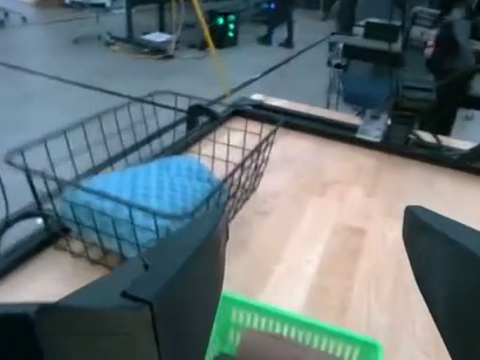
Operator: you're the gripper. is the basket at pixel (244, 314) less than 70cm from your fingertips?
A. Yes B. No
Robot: A
